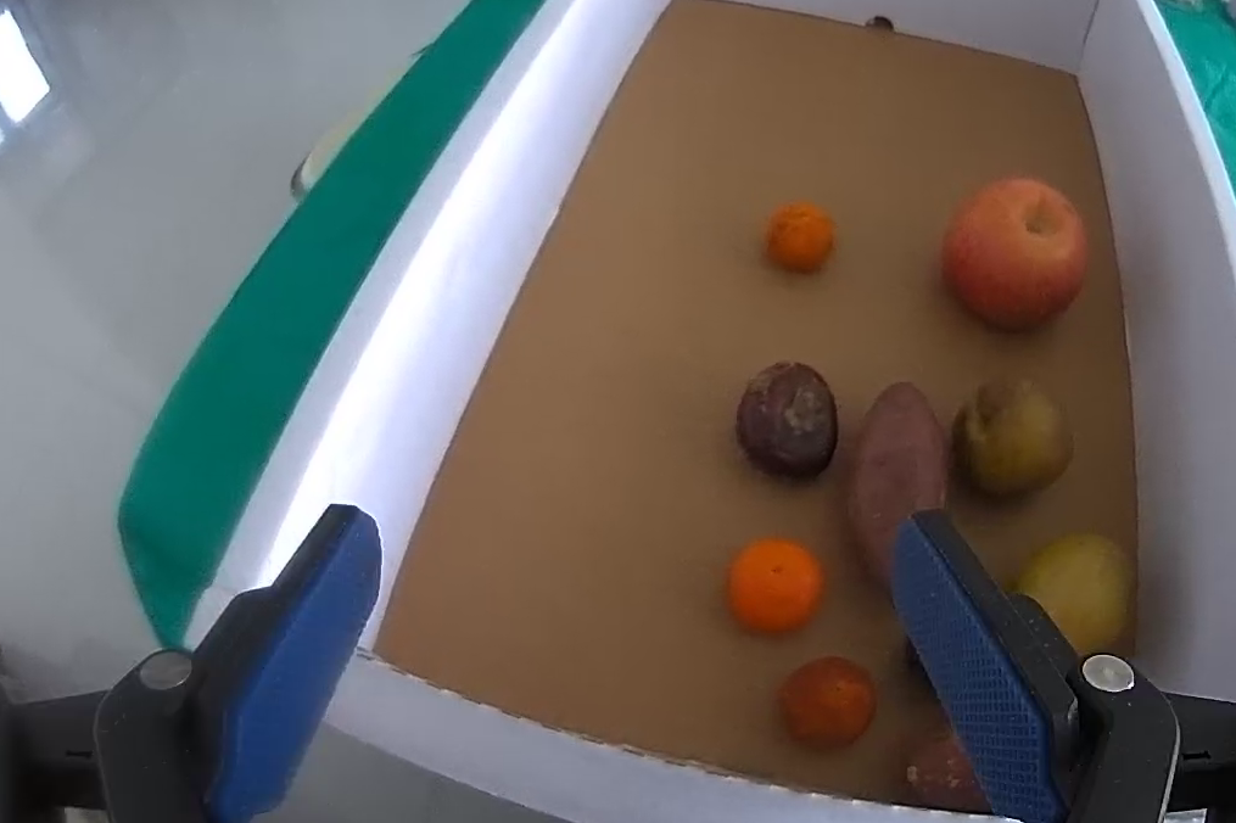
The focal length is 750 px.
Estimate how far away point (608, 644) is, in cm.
24.4
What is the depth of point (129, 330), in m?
1.070
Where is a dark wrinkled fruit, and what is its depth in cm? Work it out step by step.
Position in the image: (784, 423)
Edges: (786, 362), (786, 476)
Size in pixels = 476 - 362 = 114 px
Real size ~ 4.2 cm
Depth = focal length * real size / size in pixels = 750 * 4.2 / 114 = 27.6 cm
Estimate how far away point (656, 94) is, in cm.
40.8
